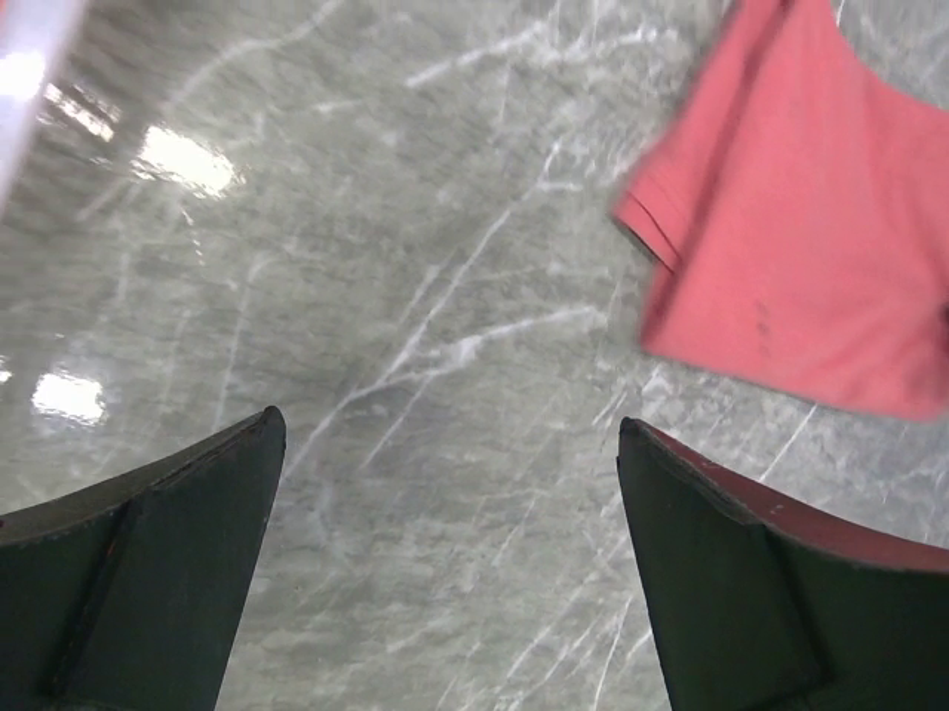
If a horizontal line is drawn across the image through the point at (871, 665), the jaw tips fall above it.
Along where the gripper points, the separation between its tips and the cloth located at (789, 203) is 24.2 centimeters.
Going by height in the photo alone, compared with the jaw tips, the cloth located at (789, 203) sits higher.
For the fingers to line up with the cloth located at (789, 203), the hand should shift 21.2 centimeters right.
